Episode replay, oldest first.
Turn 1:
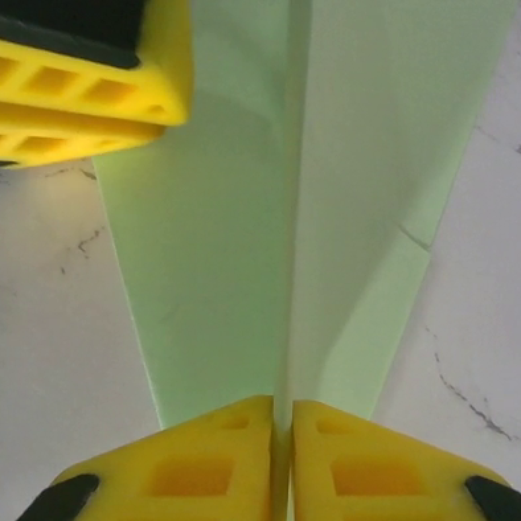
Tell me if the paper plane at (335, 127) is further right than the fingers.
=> yes
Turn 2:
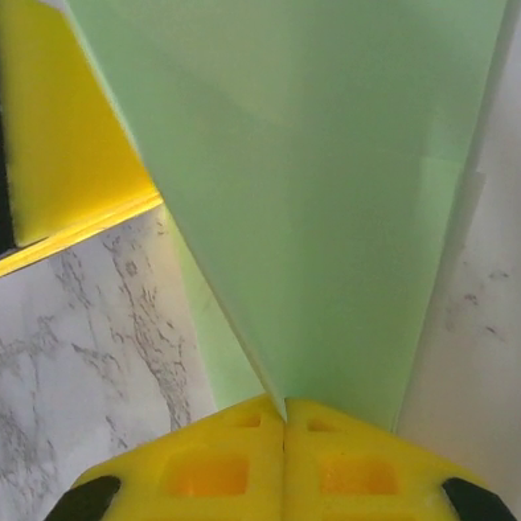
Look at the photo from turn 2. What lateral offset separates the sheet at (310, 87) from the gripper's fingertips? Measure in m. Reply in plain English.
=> 0.004 m to the right, approximately.
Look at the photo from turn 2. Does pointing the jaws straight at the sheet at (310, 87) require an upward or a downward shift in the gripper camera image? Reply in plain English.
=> Shift up, then it points at the sheet at (310, 87).
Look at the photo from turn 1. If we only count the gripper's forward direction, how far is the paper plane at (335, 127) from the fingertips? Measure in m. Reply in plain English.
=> 0.068 m ahead.
